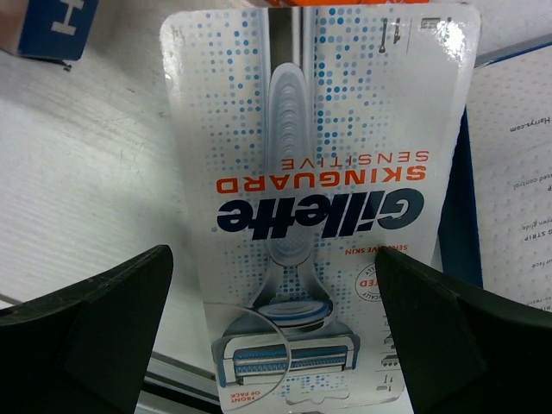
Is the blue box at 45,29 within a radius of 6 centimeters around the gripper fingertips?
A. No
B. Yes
A
